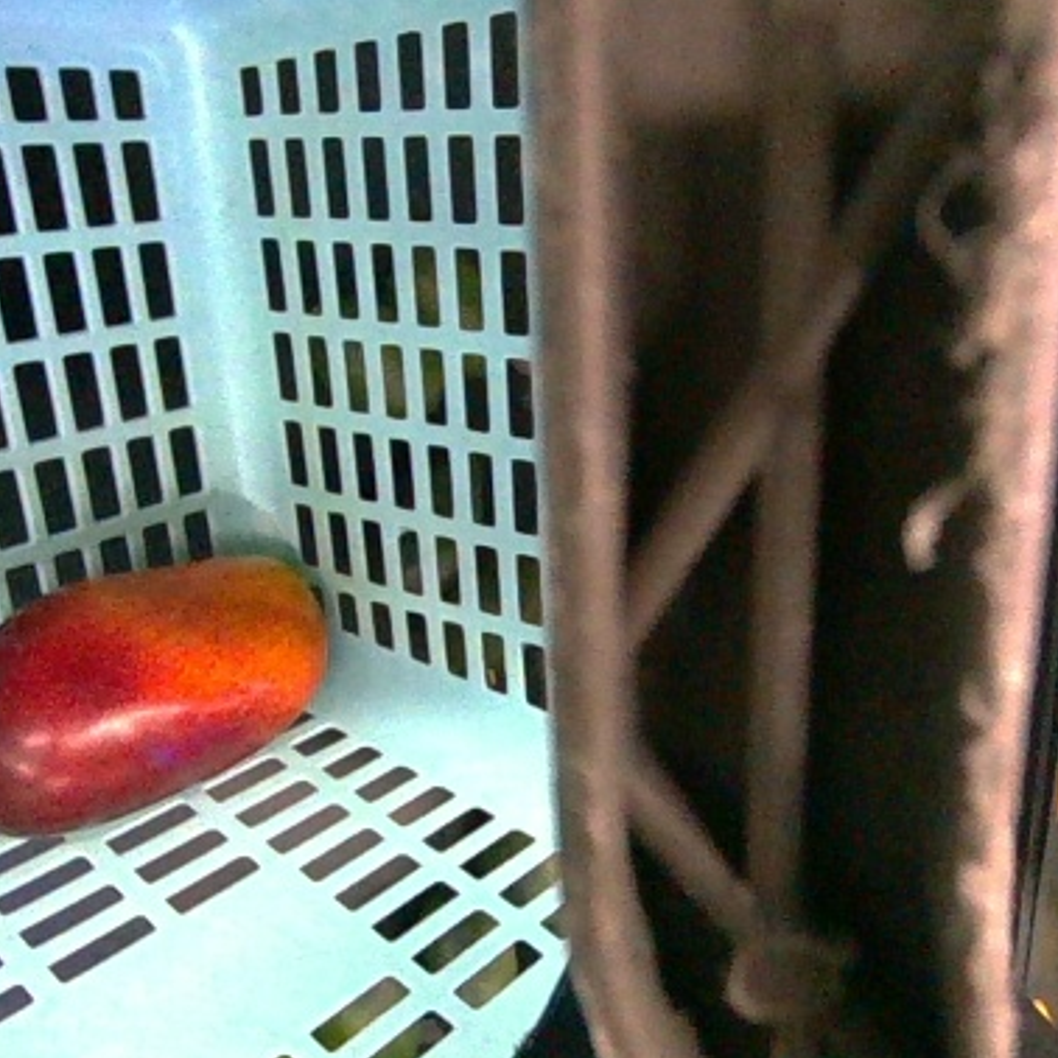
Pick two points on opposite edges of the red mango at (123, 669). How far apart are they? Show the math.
Actual size ≈ 6.0 cm
Endpoints: (85, 581), (177, 791)
Size in pixels = √((177 - 85)² + (791 - 581)²) = 229 px
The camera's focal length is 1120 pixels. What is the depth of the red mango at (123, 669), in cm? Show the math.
Depth = focal length × actual size / size in pixels = 1120 × 6.0 / 229 = 29.3 cm
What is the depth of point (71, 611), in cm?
28.4
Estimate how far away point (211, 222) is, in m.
0.32
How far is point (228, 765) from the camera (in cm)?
31.3
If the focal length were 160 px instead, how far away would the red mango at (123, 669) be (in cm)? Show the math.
Depth = focal length × actual size / size in pixels = 160 × 6.0 / 229 = 4.2 cm
